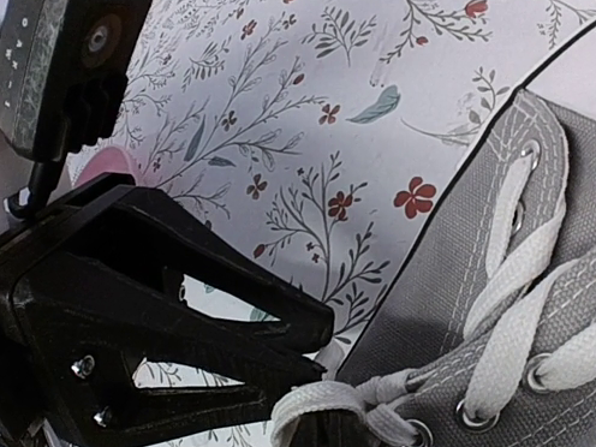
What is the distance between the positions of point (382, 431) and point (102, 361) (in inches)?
2.95

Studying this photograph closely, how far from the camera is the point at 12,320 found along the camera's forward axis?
82mm

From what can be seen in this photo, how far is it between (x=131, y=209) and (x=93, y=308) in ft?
0.147

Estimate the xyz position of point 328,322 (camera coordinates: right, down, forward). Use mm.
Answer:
(9, 30, 122)

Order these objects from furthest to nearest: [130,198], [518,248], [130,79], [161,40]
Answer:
[130,79], [161,40], [130,198], [518,248]

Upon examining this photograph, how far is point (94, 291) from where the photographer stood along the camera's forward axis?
0.091 m

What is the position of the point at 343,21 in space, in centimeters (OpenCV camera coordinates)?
(2.4, -11.3, 21.0)

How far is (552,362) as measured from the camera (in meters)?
0.064

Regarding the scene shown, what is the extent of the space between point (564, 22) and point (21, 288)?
201mm

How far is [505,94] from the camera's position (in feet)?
0.449

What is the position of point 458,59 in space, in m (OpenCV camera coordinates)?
(0.067, -0.069, 0.154)

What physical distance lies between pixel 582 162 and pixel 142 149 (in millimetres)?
332

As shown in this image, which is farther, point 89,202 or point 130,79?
point 130,79

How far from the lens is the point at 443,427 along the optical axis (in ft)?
0.251

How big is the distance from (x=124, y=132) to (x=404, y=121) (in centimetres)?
31.2

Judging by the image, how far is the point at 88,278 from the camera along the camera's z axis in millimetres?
93

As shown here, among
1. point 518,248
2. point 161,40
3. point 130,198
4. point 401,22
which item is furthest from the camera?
point 161,40

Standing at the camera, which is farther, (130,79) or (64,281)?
(130,79)

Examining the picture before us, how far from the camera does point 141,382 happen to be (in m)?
0.246

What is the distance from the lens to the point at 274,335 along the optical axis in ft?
0.417

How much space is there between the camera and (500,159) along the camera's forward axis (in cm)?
10.1

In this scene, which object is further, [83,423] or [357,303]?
[357,303]

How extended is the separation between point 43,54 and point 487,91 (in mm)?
148
